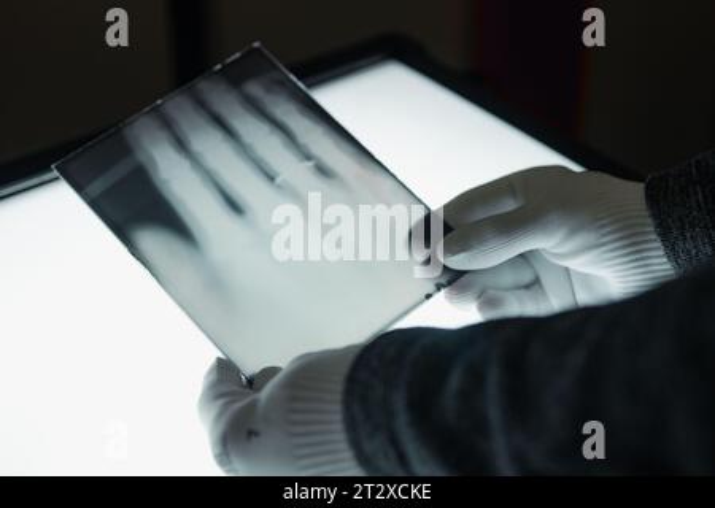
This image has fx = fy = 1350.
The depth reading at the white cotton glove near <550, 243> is 94 cm.
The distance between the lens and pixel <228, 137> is 96 cm.
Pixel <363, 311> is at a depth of 90 cm.
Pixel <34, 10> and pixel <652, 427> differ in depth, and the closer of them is pixel <652, 427>.
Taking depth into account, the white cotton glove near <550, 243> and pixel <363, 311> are 14 cm apart.
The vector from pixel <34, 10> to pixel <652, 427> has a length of 71 cm.
